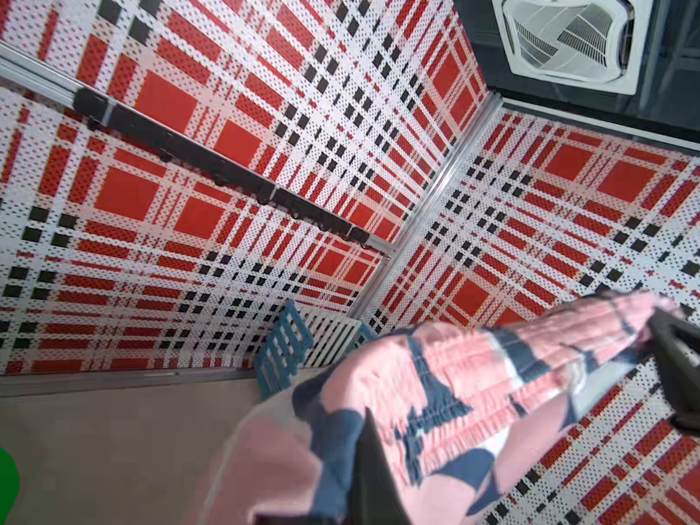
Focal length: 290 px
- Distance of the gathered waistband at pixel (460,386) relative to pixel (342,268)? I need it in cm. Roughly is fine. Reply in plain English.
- That's roughly 75 cm.
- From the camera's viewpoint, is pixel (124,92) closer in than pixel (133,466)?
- yes
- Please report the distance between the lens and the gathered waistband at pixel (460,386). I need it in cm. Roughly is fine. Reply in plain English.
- 12 cm.
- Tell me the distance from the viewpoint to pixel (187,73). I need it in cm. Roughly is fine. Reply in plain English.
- It's roughly 41 cm from the lens.
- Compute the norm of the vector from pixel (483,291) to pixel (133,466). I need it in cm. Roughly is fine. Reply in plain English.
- It's about 79 cm.
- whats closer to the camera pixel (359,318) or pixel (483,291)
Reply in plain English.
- The closer one is pixel (483,291).
